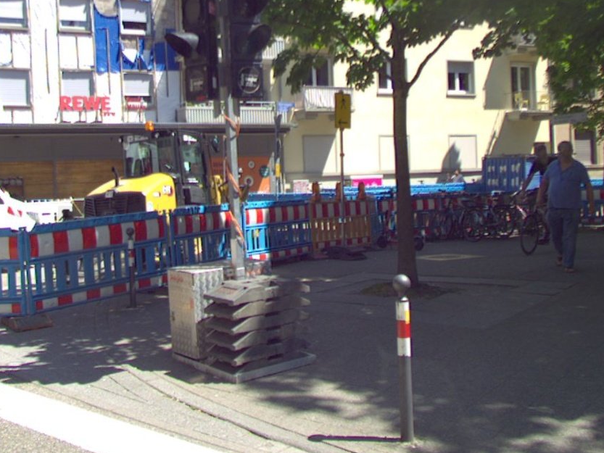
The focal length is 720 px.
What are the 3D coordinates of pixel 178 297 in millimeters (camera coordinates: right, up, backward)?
(-1563, -877, -9076)

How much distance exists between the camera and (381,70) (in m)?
8.39

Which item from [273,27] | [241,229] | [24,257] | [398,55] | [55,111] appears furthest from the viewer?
[55,111]

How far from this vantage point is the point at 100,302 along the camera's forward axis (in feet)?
26.7

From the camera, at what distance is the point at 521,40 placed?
15967 mm

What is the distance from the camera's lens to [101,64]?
86.6ft

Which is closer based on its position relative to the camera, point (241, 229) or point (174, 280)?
point (174, 280)

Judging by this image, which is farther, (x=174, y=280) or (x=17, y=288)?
(x=17, y=288)

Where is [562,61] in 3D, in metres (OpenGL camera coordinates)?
(10.75, 6.76, -31.78)

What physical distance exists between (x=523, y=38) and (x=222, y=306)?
10876 mm

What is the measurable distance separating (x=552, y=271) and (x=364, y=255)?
332cm

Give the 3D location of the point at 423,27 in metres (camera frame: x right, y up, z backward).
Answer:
(1.37, 2.22, -8.44)

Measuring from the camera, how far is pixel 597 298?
8284 millimetres

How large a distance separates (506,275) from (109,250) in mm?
5480

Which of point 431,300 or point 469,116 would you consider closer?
point 431,300

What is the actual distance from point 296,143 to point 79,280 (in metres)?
19.9

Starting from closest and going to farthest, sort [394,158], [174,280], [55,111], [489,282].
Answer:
[174,280], [489,282], [55,111], [394,158]

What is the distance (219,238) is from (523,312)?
413 cm

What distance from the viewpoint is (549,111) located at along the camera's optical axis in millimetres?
37810

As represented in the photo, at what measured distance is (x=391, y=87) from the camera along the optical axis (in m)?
8.90

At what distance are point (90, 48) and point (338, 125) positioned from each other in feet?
36.6

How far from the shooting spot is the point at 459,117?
35069 millimetres

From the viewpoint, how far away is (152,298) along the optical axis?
348 inches
